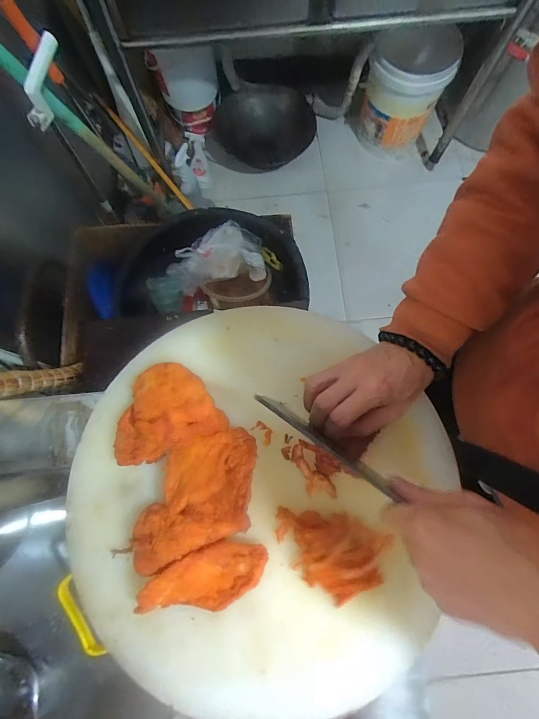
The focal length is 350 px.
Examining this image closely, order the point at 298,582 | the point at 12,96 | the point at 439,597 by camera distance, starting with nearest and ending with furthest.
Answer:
the point at 439,597, the point at 298,582, the point at 12,96

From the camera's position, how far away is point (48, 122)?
665mm

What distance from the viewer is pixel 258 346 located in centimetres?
41.6

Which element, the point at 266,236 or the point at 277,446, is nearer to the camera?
the point at 277,446

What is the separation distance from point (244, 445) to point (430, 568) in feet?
0.65

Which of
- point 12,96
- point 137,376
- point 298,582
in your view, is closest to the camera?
point 298,582

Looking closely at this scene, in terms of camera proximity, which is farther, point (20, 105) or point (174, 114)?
point (174, 114)

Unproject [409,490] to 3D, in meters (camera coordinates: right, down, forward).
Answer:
(0.111, 0.105, 0.277)

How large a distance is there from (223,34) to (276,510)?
1252mm

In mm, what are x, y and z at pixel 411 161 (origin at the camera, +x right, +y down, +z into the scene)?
(654, -911, 1599)

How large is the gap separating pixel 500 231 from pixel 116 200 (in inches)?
53.51

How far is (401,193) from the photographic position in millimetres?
1497

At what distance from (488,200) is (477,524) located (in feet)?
0.85

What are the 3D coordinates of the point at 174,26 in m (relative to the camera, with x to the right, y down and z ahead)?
(-0.252, -0.880, 0.919)

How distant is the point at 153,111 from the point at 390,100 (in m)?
0.93

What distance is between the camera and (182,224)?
80.0 centimetres

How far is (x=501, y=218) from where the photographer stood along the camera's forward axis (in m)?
0.29

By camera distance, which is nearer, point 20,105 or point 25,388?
point 25,388

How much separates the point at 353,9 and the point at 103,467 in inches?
48.52

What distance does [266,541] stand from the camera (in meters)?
0.36

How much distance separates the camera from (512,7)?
3.342ft

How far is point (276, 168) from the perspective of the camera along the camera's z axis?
1493 mm

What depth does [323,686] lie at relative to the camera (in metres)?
0.33
